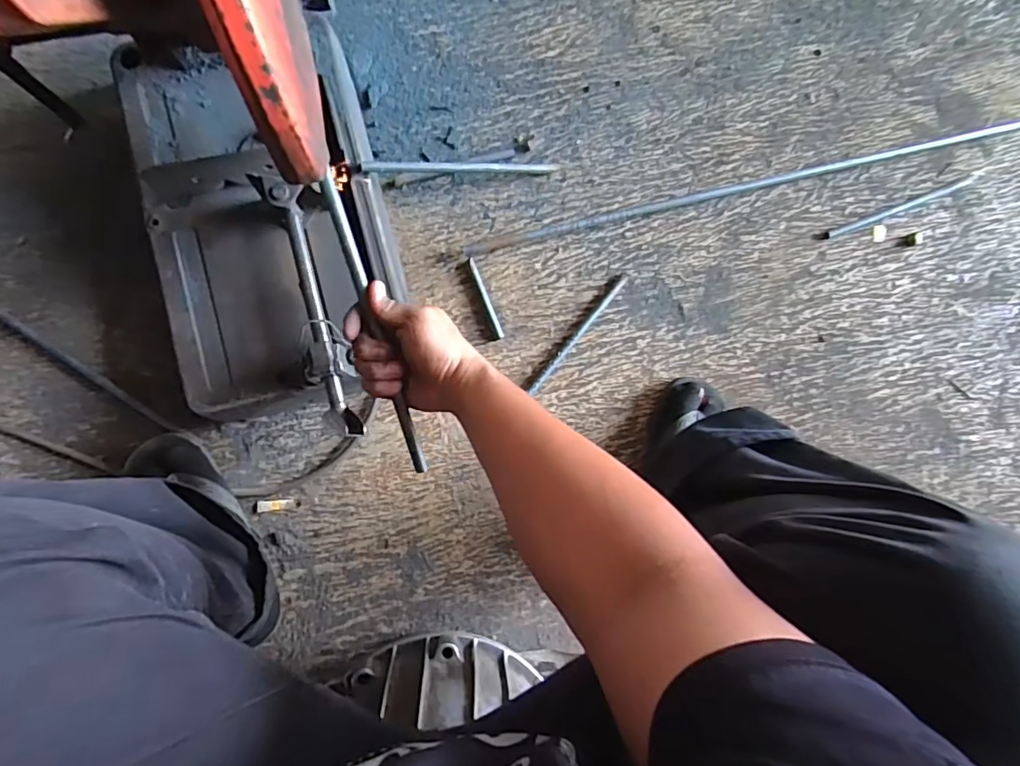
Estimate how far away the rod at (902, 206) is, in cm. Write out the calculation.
Edge pixels: (819, 239), (981, 175)
Physical span ≈ 25.5 cm
Span in pixels = √((981 - 819)² + (239 - 175)²) = 174 px
Focal length ≈ 540 px
Distance = focal length · physical span / span in pixels = 540 · 25.5 / 174 = 79.1 cm
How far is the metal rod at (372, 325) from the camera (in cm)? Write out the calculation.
Edge pixels: (325, 174), (419, 473)
Physical span ≈ 26.9 cm
Span in pixels = √((419 - 325)² + (473 - 174)²) = 313 px
Distance = focal length · physical span / span in pixels = 540 · 26.9 / 313 = 46.4 cm
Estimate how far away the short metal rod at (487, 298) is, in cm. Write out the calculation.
Edge pixels: (468, 258), (501, 339)
Physical span ≈ 11.3 cm
Span in pixels = √((501 - 468)² + (339 - 258)²) = 87 px
Distance = focal length · physical span / span in pixels = 540 · 11.3 / 87 = 70.1 cm
